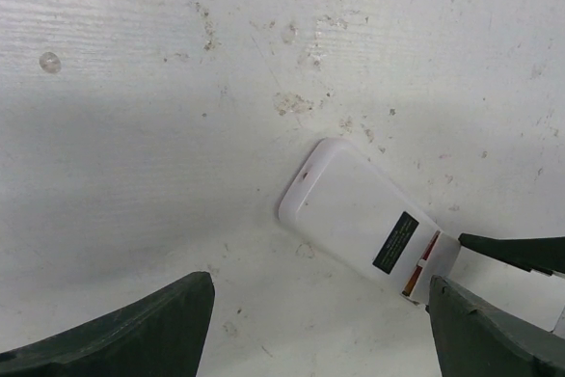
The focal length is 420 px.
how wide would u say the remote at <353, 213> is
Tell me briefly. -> Close to 0.054 m.
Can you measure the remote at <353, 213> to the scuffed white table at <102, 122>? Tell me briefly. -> About 0.128 m, straight-line.
